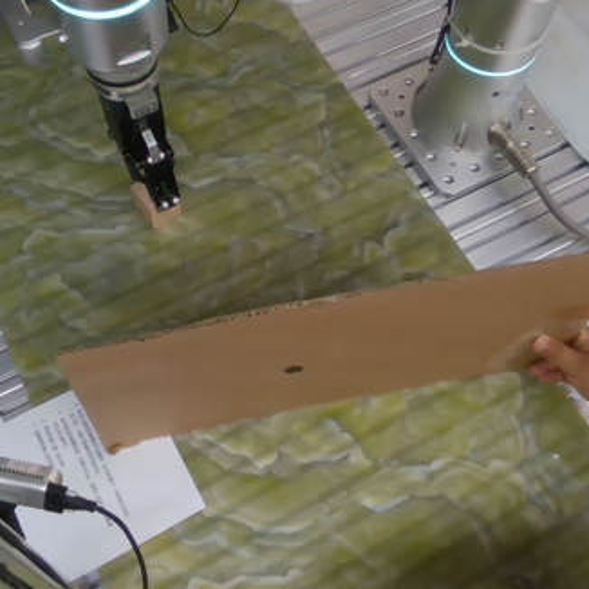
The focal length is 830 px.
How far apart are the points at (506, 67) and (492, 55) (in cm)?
3.3
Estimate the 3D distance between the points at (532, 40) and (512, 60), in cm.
3.5
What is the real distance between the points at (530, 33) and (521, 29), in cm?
1.9
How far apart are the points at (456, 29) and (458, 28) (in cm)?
0.6
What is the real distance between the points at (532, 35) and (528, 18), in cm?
3.6
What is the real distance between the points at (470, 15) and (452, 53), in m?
0.08
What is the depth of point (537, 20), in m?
1.01
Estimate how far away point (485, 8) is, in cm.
100.5
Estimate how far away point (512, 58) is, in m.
1.06
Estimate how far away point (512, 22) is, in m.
1.01
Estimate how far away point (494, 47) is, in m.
1.05
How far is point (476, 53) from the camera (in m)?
1.06
